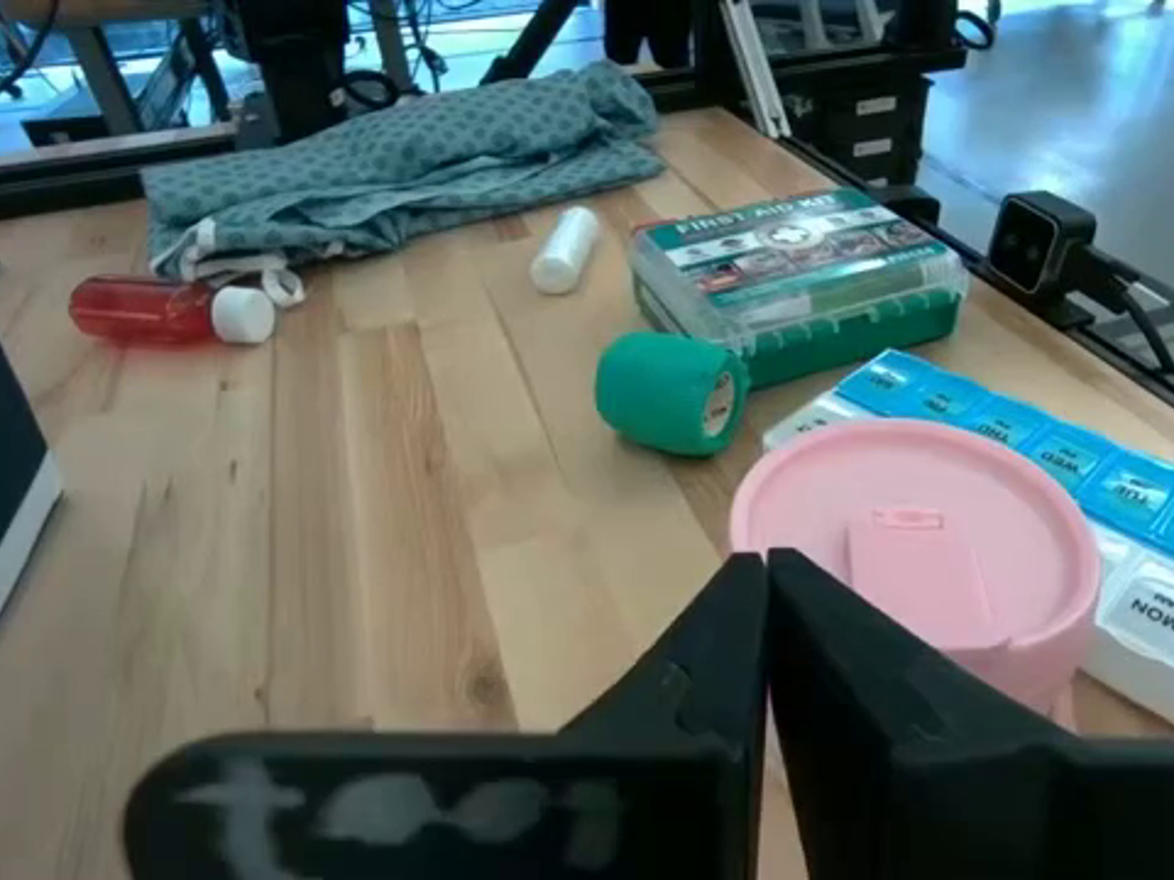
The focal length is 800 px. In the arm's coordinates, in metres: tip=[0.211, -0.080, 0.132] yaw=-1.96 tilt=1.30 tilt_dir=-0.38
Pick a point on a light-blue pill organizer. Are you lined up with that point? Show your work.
Light-blue pill organizer: pixel (1136, 543)
Spot straight below the gripper: below the image
Error right in the image: about 0.130 m
Error up in the image: about 0.119 m
Image right, in the arm's axes = (cos(yaw), sin(yaw)) = (cos(-1.96), sin(-1.96)) = (-0.379, -0.925)
Image up, in the arm's axes = (-sin(yaw), cos(yaw)) = (0.925, -0.379)
Move = error right * image right + error up * image up = 0.130 * (-0.379, -0.925) + 0.119 * (0.925, -0.379) = (0.061, -0.165) m
Goal = tip + move = (0.211, -0.080) + (0.061, -0.165) = (0.272, -0.245) m
Distance to move = sqrt(0.061^2 + (-0.165)^2) = 0.176 m
Lined up (within 0.02 m)? 0.176 >= 0.02, so no
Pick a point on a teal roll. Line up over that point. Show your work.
Teal roll: pixel (668, 392)
Spot straight below the gripper: below the image
Error right in the image: about -0.029 m
Error up in the image: about 0.208 m
Image right, in the arm's axes = (cos(yaw), sin(yaw)) = (cos(-1.96), sin(-1.96)) = (-0.379, -0.925)
Image up, in the arm's axes = (-sin(yaw), cos(yaw)) = (0.925, -0.379)
Move = error right * image right + error up * image up = -0.029 * (-0.379, -0.925) + 0.208 * (0.925, -0.379) = (0.203, -0.052) m
Goal = tip + move = (0.211, -0.080) + (0.203, -0.052) = (0.414, -0.132) m
Distance to move = sqrt(0.203^2 + (-0.052)^2) = 0.210 m
Lined up to begin with (within 0.02 m)? 0.210 >= 0.02, so no
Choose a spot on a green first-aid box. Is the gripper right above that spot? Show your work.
Green first-aid box: pixel (798, 270)
Spot straight below the gripper: below the image
Error right in the image: about 0.033 m
Error up in the image: about 0.291 m
Image right, in the arm's axes = (cos(yaw), sin(yaw)) = (cos(-1.96), sin(-1.96)) = (-0.379, -0.925)
Image up, in the arm's axes = (-sin(yaw), cos(yaw)) = (0.925, -0.379)
Move = error right * image right + error up * image up = 0.033 * (-0.379, -0.925) + 0.291 * (0.925, -0.379) = (0.257, -0.141) m
Goal = tip + move = (0.211, -0.080) + (0.257, -0.141) = (0.468, -0.221) m
Distance to move = sqrt(0.257^2 + (-0.141)^2) = 0.293 m
Lined up (within 0.02 m)? 0.293 >= 0.02, so no
